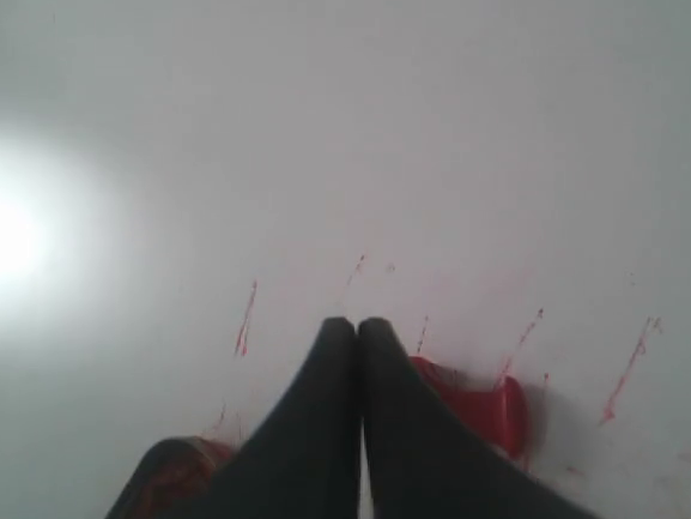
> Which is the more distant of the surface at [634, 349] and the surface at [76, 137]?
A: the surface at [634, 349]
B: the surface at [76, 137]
B
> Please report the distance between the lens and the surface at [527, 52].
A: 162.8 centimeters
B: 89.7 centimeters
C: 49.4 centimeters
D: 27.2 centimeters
D
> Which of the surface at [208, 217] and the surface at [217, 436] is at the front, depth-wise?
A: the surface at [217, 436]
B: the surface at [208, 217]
A
